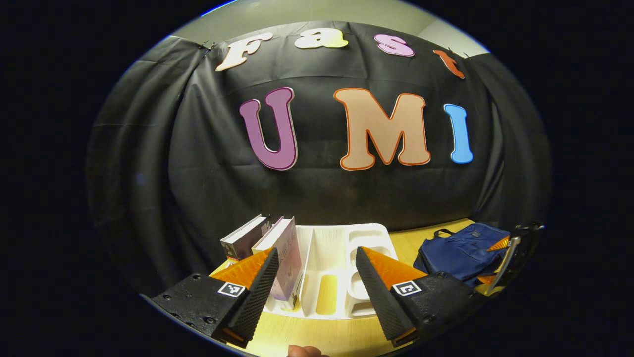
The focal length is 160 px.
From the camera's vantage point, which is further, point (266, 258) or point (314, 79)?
point (314, 79)

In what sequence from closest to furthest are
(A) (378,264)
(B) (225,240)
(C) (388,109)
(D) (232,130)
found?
(A) (378,264) < (B) (225,240) < (C) (388,109) < (D) (232,130)

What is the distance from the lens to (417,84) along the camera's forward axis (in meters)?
0.396

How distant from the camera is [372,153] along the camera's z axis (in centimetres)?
48.2

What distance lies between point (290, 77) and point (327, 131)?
0.279m

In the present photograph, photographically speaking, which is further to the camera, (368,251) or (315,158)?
(315,158)

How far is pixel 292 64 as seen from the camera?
0.441 metres

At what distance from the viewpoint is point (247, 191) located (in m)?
0.620

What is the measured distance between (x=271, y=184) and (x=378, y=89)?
1.819 feet

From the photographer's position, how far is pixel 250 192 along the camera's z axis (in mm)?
619

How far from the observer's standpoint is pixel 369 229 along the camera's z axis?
34.4 centimetres

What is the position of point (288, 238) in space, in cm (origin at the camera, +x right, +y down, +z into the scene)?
(-5.6, 12.9, 28.9)

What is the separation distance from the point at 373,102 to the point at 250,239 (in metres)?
0.533

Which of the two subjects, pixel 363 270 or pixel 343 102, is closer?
pixel 363 270

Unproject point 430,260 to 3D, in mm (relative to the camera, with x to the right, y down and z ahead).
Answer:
(302, 240, 287)

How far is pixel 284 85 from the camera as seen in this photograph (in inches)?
18.16

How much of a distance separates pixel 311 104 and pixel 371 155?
27.2 centimetres

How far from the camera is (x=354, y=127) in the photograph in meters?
0.460

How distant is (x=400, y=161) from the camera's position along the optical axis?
0.477 meters

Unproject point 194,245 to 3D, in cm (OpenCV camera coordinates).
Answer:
(-56.1, 33.9, 50.9)

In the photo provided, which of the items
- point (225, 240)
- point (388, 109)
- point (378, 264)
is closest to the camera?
point (378, 264)

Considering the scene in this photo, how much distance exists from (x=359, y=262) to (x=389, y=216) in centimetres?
50.5

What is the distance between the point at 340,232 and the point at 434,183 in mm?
427
